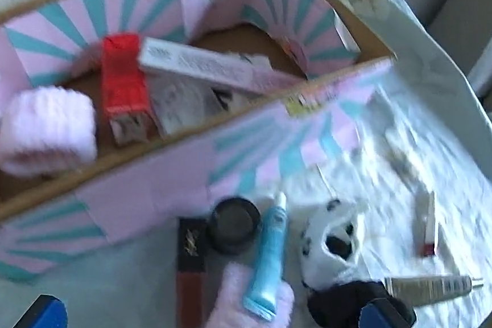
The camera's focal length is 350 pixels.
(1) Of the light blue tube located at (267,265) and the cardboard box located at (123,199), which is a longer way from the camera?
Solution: The light blue tube
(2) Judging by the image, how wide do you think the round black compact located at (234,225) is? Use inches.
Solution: Approximately 1.4 inches
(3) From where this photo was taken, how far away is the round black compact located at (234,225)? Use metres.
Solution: Approximately 0.247 metres
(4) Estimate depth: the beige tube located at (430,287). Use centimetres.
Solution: Approximately 26.2 centimetres
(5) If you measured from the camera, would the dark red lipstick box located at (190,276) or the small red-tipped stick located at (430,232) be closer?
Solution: The dark red lipstick box
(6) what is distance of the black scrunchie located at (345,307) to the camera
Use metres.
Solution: Approximately 0.233 metres
